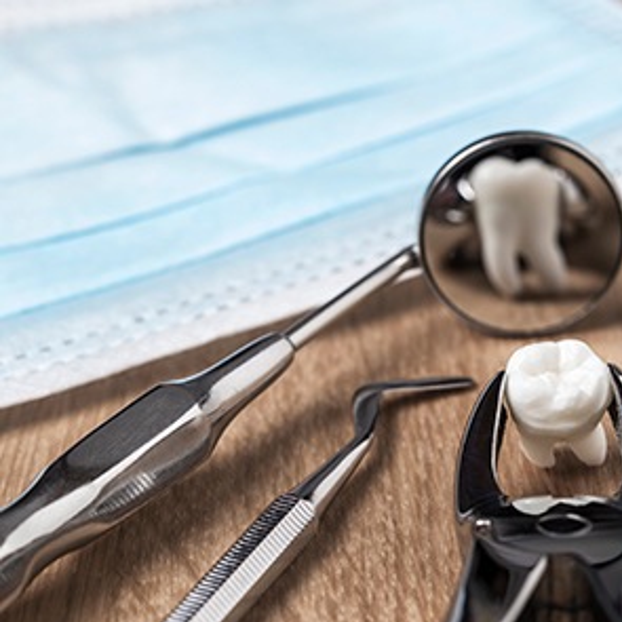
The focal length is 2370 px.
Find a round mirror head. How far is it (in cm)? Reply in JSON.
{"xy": [521, 232], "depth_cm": 29.2}
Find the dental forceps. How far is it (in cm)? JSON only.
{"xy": [561, 566], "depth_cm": 23.5}
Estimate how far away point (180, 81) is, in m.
0.331
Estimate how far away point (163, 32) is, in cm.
34.5
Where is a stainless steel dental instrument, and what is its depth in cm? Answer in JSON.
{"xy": [262, 551], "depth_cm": 24.8}
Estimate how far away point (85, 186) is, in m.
0.309
